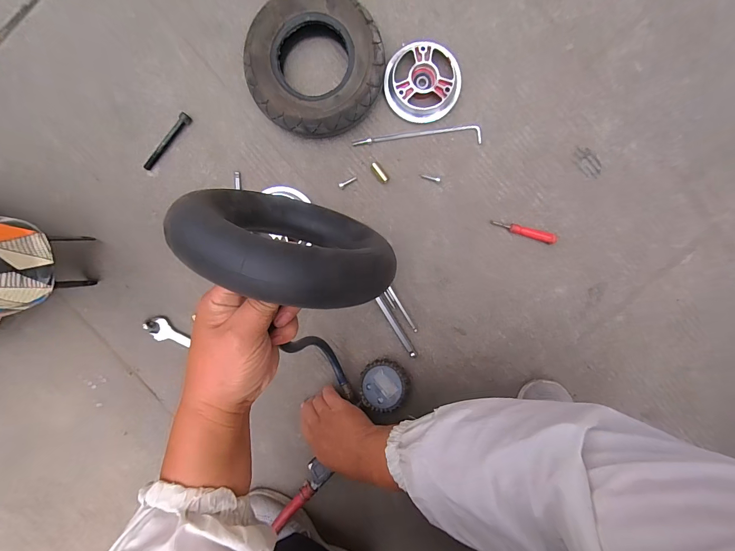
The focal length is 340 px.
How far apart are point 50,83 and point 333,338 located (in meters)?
0.559

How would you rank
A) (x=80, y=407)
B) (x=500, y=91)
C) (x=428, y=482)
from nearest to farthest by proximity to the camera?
(x=428, y=482)
(x=500, y=91)
(x=80, y=407)

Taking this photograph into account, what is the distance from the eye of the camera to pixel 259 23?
1.421 feet

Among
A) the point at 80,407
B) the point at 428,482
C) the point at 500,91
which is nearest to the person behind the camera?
the point at 428,482

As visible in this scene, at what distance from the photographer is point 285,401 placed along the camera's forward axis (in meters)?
0.521

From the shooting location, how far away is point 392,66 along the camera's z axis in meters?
0.454

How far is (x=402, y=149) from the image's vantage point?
48.3 centimetres

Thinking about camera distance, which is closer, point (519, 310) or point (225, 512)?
point (225, 512)

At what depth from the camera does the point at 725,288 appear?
19.41 inches

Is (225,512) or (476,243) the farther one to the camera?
(476,243)

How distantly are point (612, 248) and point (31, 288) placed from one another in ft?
2.359

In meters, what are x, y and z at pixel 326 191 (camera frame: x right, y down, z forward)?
(-0.059, -0.122, 0.488)

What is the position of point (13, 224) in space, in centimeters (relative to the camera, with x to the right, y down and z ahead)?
(-36.8, -5.3, 35.0)

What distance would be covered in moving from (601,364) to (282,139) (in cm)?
57.5

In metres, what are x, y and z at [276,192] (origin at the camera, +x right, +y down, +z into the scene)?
(-0.130, -0.118, 0.481)

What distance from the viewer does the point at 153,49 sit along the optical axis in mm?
483

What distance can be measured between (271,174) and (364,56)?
0.654 feet

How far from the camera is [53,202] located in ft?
1.675

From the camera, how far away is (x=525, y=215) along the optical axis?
48.5cm

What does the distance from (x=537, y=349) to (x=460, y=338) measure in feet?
0.381

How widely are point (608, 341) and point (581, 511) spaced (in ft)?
1.301

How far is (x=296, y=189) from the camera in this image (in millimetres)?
489

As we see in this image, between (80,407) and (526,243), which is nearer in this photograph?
(526,243)
